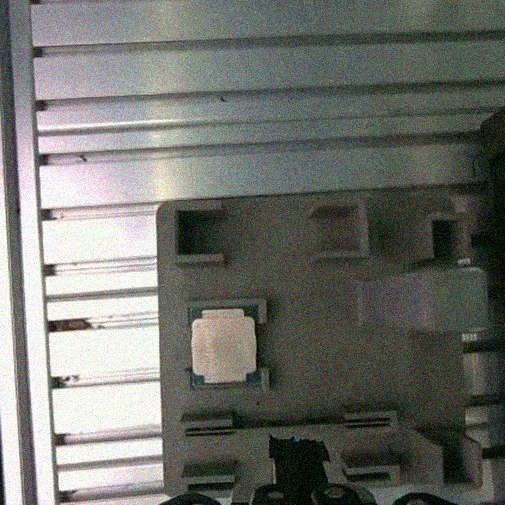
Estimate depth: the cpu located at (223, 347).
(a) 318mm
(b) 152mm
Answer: a
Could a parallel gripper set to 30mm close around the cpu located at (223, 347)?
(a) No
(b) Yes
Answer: a
